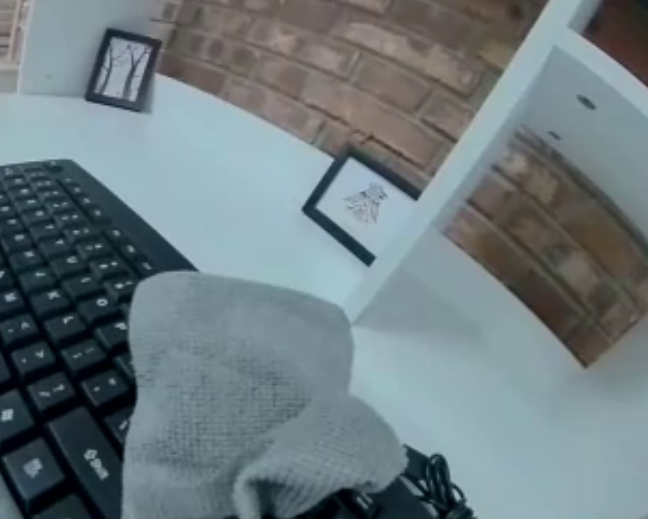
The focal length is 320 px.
The distance between the lens and the keyboard at (13, 306) is 0.110 meters.
The straight-line distance between the keyboard at (13, 306) and the cloth at (231, 399) is 0.114 meters.
In terms of distance to the camera, between point (69, 511) and point (313, 287) the larger belongs to point (313, 287).
The z-distance from the camera to the cloth at (231, 399) is 0.109 meters.
From the viewpoint of this photo, point (463, 349) is 0.352 meters away.
Point (461, 427) is at a depth of 0.237 meters.
The camera sees point (425, 509) at a depth of 0.132 meters.
The Euclidean distance from point (425, 509) to point (291, 85) measures 0.631 meters.
